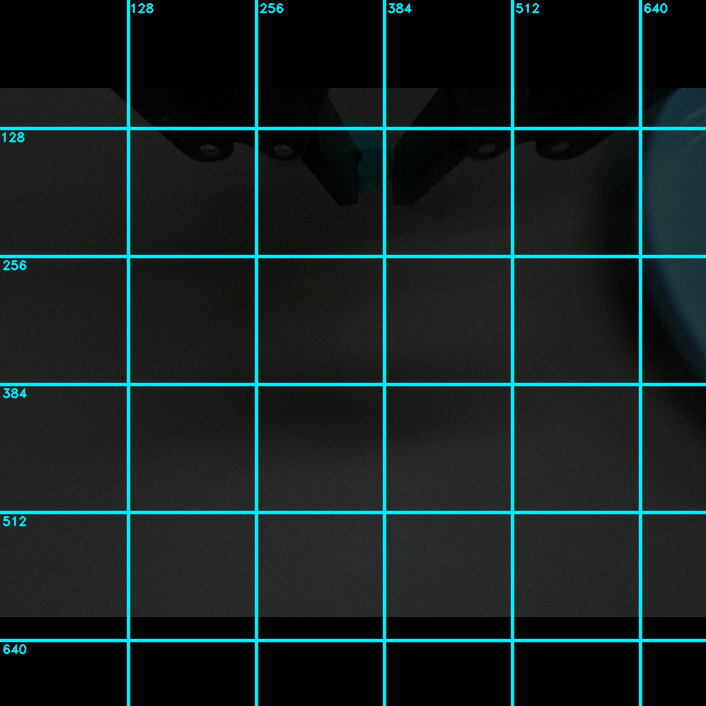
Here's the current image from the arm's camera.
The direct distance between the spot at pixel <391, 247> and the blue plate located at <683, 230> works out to 4.4 inches.
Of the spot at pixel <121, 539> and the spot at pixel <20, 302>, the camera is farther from the spot at pixel <20, 302>.
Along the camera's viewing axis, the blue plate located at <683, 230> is 6.3 inches out.
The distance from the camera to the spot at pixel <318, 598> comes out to 5.1 inches.
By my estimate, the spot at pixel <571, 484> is 5.6 inches from the camera.
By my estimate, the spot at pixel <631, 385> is 6.0 inches from the camera.
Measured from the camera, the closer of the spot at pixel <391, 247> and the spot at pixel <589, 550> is the spot at pixel <589, 550>.
